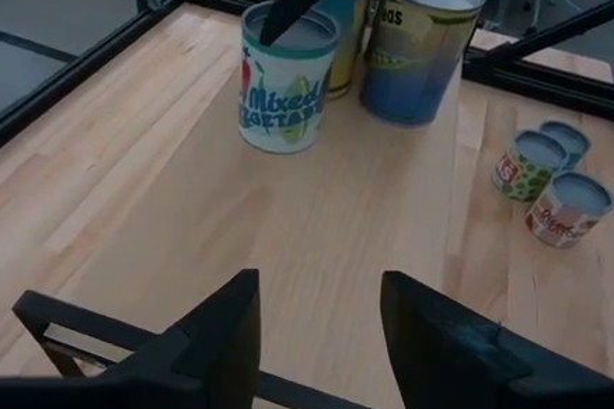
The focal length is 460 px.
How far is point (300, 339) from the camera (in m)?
0.24
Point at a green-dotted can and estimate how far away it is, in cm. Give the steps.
Position in the image: (533, 157)
Edges: (504, 192), (551, 138)
Apparent span = sqrt((551 - 504)^2 + (192 - 138)^2) = 72 px
Actual span ≈ 8.3 cm
Depth = focal length * actual span / apparent span = 460 * 8.3 / 72 = 53.0 cm
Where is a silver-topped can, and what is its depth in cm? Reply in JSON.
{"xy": [558, 129], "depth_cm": 58.7}
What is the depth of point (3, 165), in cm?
49.8
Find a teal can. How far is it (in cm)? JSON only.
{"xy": [344, 6], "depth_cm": 31.9}
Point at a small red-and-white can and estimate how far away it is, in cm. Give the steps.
Position in the image: (574, 203)
Edges: (538, 238), (594, 181)
Apparent span = sqrt((594 - 538)^2 + (238 - 181)^2) = 80 px
Actual span ≈ 8.3 cm
Depth = focal length * actual span / apparent span = 460 * 8.3 / 80 = 47.7 cm
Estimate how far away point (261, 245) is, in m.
0.28
